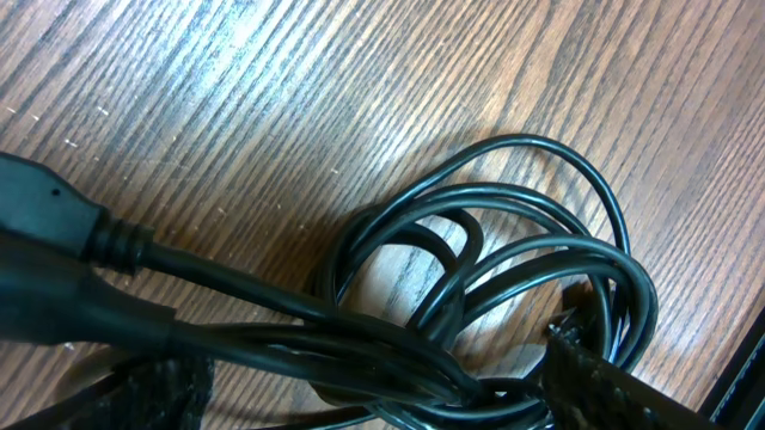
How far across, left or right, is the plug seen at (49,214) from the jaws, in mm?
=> Roughly 49 mm left.
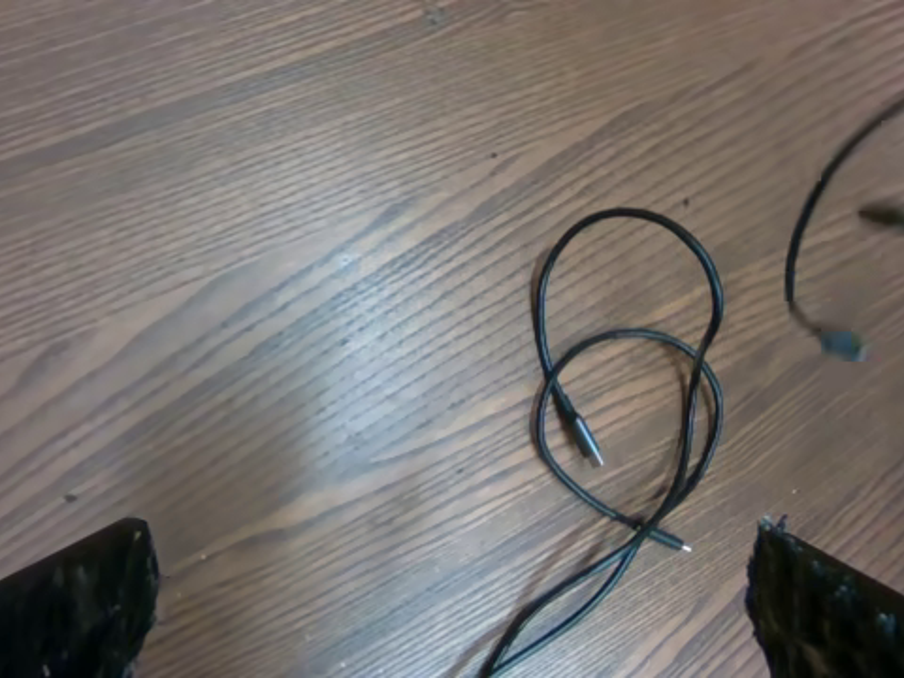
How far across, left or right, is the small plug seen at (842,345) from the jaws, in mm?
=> Roughly 255 mm right.
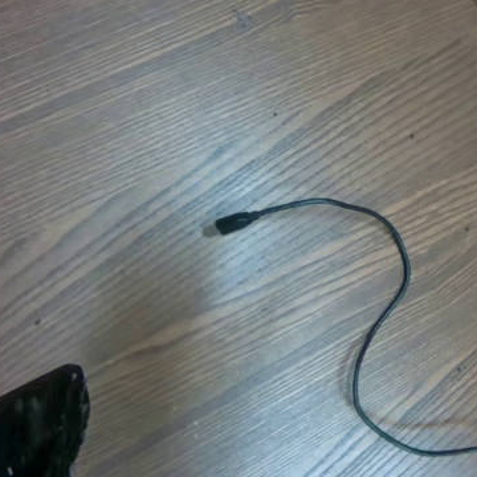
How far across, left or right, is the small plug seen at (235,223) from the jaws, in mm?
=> Roughly 60 mm left.
